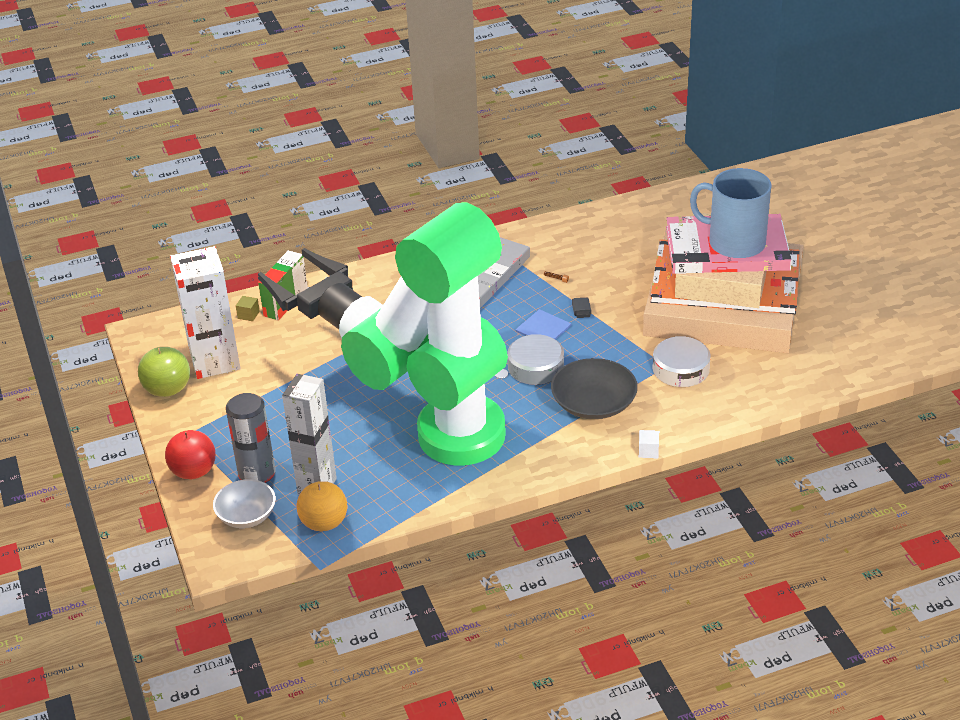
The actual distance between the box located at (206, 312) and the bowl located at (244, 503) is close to 0.31 m.
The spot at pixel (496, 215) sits 4.16 m from the camera.
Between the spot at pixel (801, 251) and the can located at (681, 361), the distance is 0.33 m.
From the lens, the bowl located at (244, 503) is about 2.22 m away.
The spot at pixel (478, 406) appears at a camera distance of 2.24 m.
